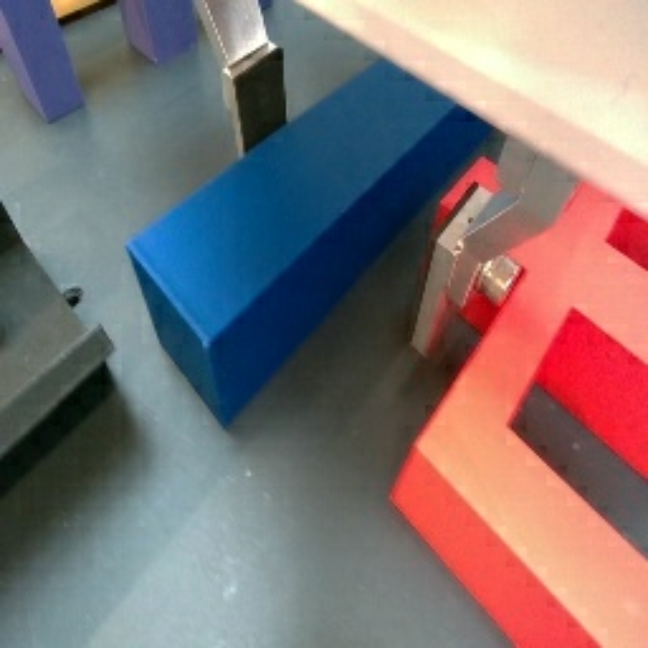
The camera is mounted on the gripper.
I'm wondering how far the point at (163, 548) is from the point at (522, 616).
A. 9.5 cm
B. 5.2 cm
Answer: A. 9.5 cm
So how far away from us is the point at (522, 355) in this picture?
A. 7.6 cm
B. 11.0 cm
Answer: B. 11.0 cm
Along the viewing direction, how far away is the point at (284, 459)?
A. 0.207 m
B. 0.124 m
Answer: B. 0.124 m
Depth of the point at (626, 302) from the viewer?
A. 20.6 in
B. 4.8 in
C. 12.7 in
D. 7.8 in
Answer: B. 4.8 in
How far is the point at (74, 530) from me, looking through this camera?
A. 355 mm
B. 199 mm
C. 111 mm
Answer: C. 111 mm
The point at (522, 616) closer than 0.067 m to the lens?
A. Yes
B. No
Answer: B. No
